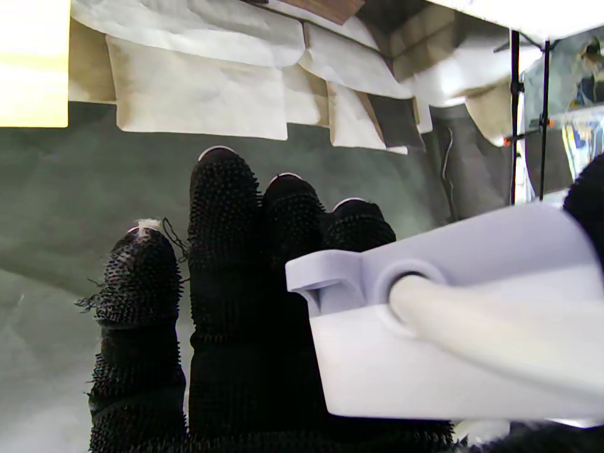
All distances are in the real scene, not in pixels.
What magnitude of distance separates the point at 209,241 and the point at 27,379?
55.7 cm

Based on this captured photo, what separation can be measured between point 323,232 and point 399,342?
0.120 feet

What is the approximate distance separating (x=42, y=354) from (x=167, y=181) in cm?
30.3

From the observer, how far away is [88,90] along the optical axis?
530 mm

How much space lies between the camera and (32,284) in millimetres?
479

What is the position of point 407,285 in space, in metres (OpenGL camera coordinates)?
(0.019, -0.011, -0.061)

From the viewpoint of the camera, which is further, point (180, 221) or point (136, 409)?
point (180, 221)

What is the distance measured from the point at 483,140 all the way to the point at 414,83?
0.356 metres

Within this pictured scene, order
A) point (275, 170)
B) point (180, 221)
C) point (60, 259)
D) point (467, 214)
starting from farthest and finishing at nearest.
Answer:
point (467, 214) → point (275, 170) → point (180, 221) → point (60, 259)

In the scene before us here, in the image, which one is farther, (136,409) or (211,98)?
(211,98)

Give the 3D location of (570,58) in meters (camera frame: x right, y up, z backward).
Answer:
(1.756, 1.096, -2.186)

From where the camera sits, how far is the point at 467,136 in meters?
1.193

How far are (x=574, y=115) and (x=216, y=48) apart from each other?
2.222 m

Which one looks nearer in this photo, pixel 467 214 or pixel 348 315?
pixel 348 315

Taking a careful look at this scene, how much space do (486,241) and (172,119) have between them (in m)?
0.619

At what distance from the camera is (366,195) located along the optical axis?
33.10 inches

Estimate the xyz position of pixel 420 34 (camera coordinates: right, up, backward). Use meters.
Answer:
(0.367, 0.593, -1.055)

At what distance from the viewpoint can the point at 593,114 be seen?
1932mm

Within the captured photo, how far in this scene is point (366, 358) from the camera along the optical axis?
6.6 cm

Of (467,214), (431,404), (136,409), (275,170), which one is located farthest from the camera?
(467,214)

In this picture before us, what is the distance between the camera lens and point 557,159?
6.590 feet

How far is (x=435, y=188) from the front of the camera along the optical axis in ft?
3.466

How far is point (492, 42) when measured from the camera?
1132 millimetres
